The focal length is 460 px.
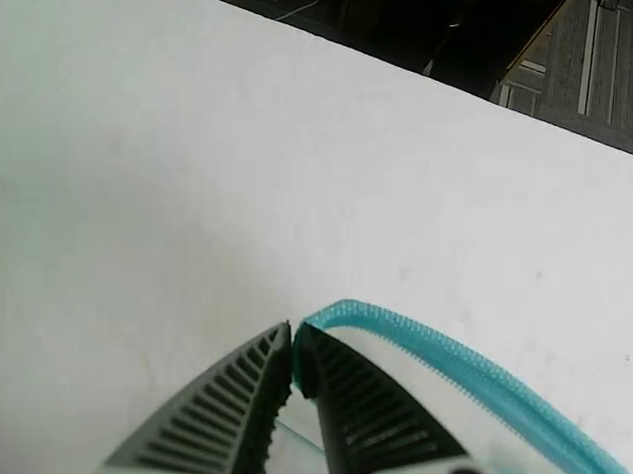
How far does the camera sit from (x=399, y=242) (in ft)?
1.059

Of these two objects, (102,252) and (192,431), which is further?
(102,252)

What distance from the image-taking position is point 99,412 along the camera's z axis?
271mm

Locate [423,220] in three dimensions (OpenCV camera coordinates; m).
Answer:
(0.077, -0.012, 0.330)

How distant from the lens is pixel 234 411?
0.091 m

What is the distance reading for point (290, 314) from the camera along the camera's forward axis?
299 mm

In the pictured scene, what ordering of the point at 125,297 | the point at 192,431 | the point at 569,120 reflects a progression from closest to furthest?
the point at 192,431 → the point at 125,297 → the point at 569,120

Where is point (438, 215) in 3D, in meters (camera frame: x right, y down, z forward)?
(0.089, -0.015, 0.332)

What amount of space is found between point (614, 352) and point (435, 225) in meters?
0.149

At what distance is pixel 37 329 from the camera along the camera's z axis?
11.10 inches

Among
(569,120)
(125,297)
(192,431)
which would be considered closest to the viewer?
(192,431)

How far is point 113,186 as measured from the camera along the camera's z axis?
313 mm

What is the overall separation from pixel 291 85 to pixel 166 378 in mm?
228

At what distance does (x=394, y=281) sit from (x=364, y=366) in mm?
211

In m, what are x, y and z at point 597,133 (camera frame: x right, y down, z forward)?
(0.775, -0.285, 1.266)

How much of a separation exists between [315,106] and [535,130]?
17.5 centimetres

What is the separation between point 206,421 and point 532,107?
1391 mm

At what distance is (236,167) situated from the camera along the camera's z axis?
327mm

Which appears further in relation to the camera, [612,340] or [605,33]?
[605,33]

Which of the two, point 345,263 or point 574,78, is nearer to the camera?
point 345,263

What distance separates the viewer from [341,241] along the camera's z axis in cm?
31.9

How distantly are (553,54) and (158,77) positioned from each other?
4.417ft

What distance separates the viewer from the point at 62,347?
28.0cm
